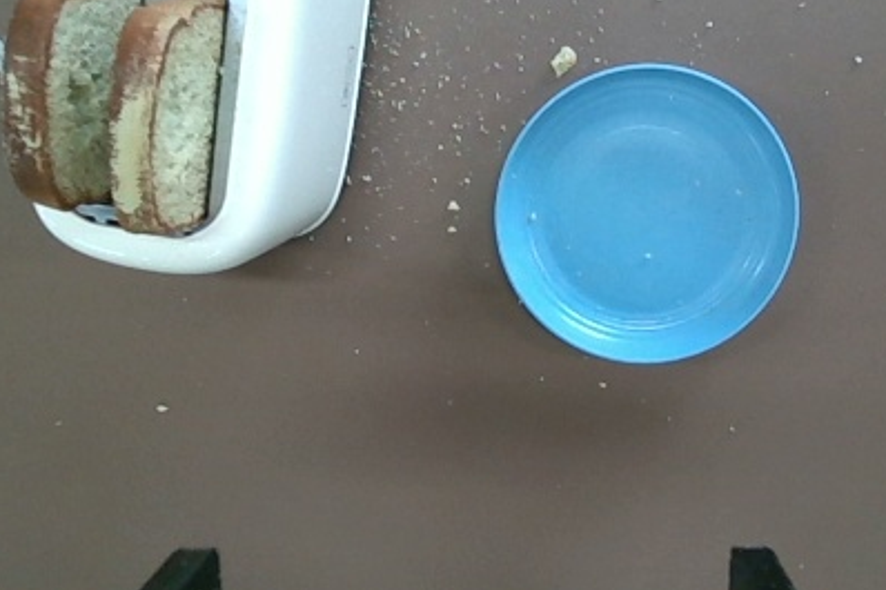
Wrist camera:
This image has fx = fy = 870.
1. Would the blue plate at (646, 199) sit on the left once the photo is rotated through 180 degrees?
yes
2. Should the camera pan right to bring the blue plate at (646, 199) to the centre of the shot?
yes
